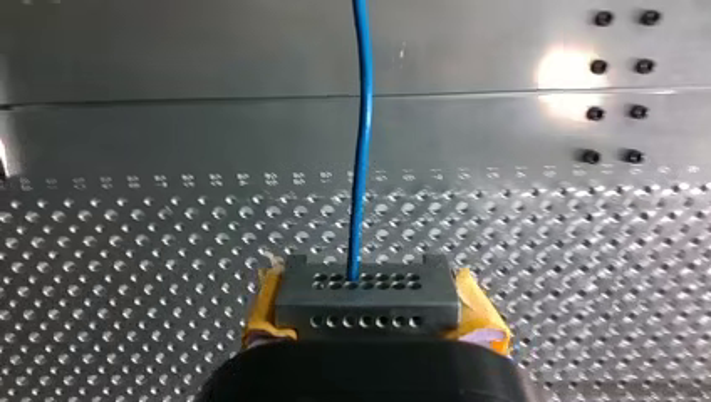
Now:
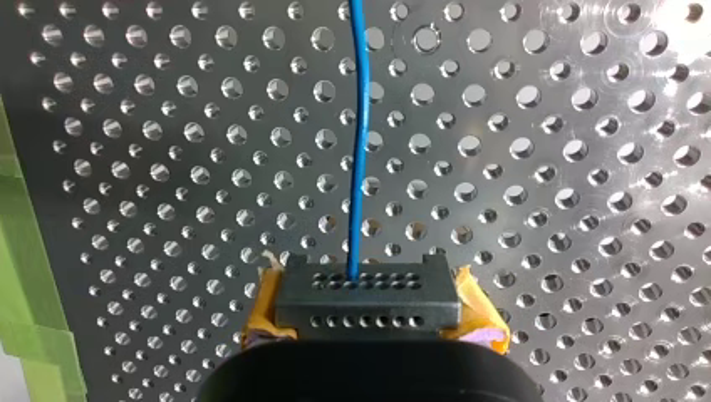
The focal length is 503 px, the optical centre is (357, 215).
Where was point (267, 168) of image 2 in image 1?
[88, 283]
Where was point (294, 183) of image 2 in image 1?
[105, 291]
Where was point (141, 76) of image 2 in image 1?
[9, 238]
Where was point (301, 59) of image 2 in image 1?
[101, 225]
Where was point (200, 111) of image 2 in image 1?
[45, 255]
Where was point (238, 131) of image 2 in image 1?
[69, 264]
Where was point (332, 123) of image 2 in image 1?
[123, 256]
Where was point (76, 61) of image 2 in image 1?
out of view
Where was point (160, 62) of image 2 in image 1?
[20, 230]
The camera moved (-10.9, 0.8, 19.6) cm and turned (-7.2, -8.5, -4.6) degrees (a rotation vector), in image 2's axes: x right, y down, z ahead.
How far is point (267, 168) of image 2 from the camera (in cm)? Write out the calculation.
Match in image 1: (88, 283)
Lens distortion: small
Corrected for the turn = (88, 283) rotated by (7.2, 8.5, 4.6) degrees = (177, 200)
Shift in x = 177 − 267 = -90 px
Pixels from centre = 177 − 357 = -180 px
Depth = (focal length × move right − pixels from centre × move ahead) ÷ shift = (503 × (-10.9) − (-180) × 19.6) ÷ (-90) = (-5482.7 − (-3528)) ÷ (-90) = -1954.7 ÷ (-90) = 21.7 cm
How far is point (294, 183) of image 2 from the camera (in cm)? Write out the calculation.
Match in image 1: (105, 291)
Lens distortion: small
Corrected for the turn = (105, 291) rotated by (7.2, 8.5, 4.6) degrees = (192, 208)
Shift in x = 192 − 294 = -102 px
Pixels from centre = 192 − 357 = -165 px
Depth = (focal length × move right − pixels from centre × move ahead) ÷ shift = (503 × (-10.9) − (-165) × 19.6) ÷ (-102) = (-5482.7 − (-3234)) ÷ (-102) = -2248.7 ÷ (-102) = 22.0 cm
